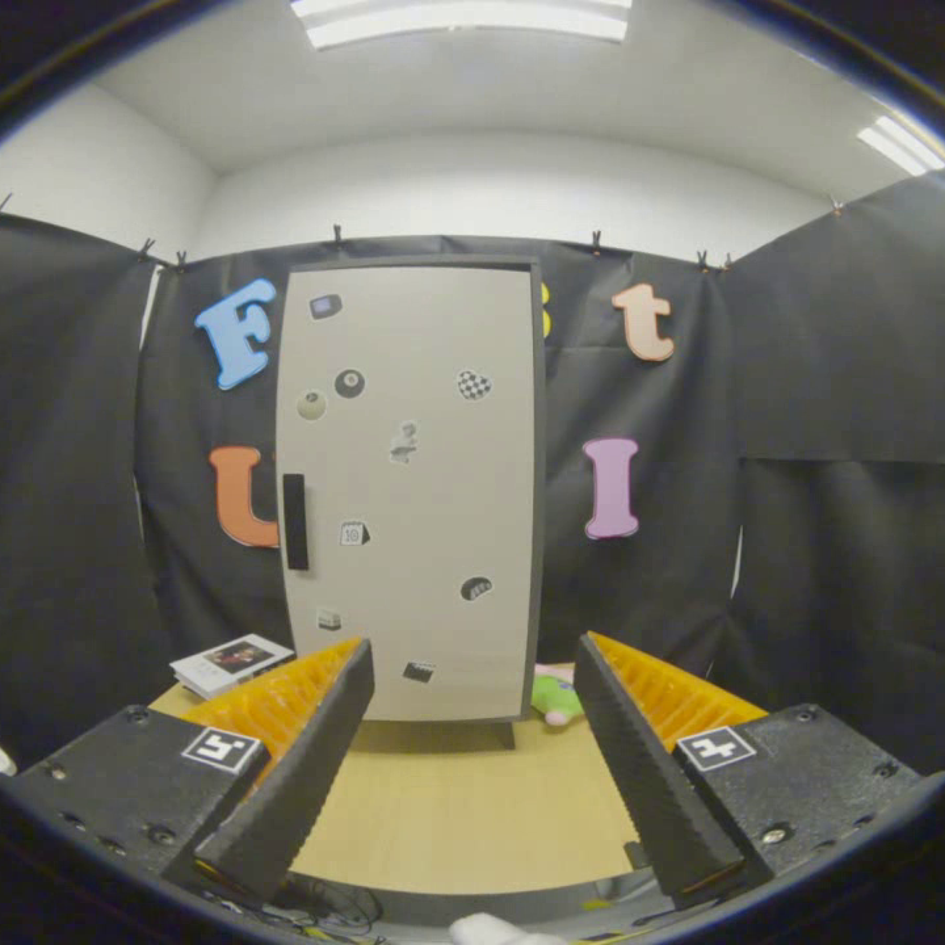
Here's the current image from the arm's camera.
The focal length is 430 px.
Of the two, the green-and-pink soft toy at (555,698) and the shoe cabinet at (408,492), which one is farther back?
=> the green-and-pink soft toy
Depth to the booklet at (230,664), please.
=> approx. 73.3 cm
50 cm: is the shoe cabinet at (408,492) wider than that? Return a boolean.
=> false
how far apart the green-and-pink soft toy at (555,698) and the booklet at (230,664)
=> approx. 67.3 cm
